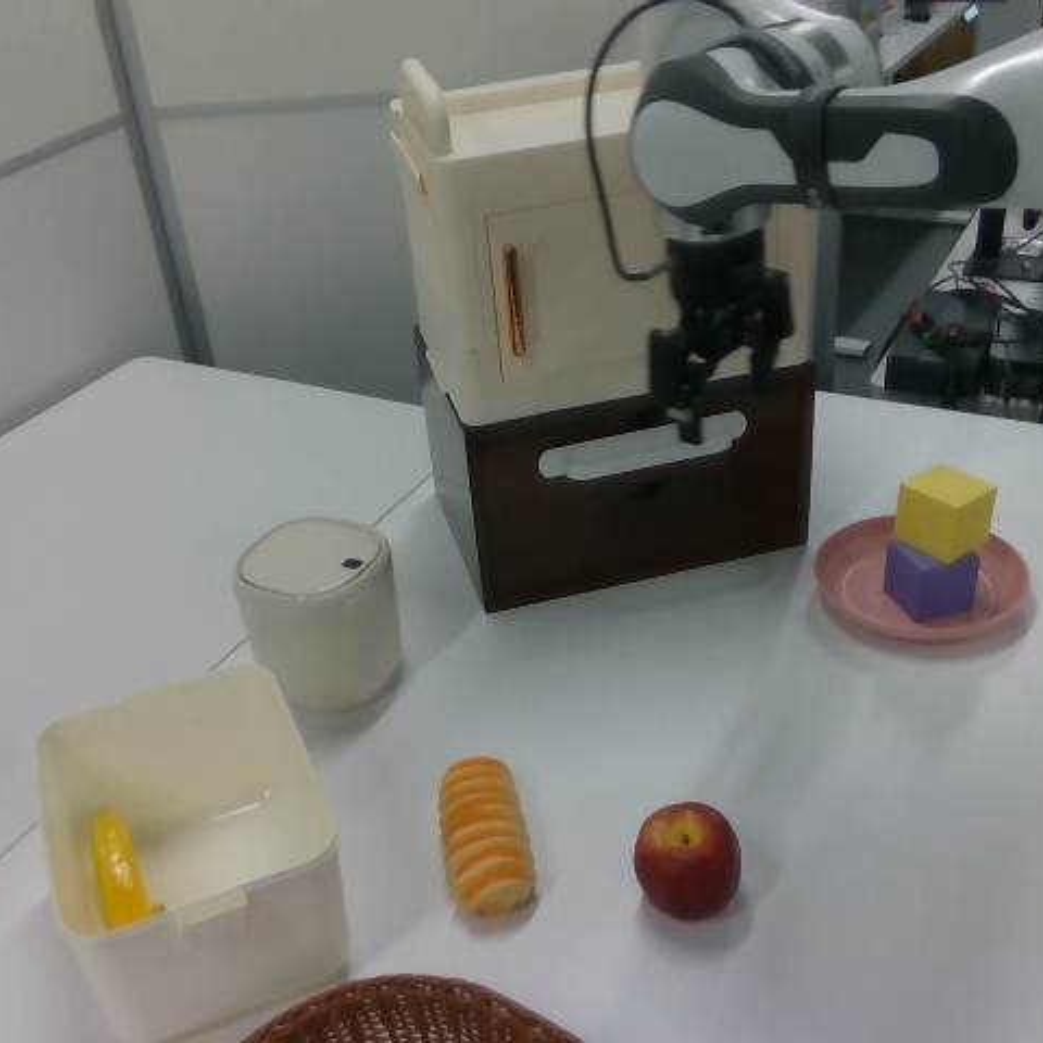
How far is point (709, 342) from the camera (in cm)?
102.3
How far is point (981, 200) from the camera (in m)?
0.72
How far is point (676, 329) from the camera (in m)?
1.01
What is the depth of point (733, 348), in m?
1.05
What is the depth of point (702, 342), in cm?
102.0
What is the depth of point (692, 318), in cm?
101.1
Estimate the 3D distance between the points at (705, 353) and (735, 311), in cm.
4.0
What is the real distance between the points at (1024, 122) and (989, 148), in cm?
2.1
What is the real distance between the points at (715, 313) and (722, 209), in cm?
19.5
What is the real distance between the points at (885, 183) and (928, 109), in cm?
4.8
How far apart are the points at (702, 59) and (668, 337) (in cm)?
23.4
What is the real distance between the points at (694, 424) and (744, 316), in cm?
9.3
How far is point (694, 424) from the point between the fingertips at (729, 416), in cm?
5.2
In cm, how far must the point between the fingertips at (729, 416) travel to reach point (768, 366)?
5.3
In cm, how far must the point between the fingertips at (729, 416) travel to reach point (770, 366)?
5.3
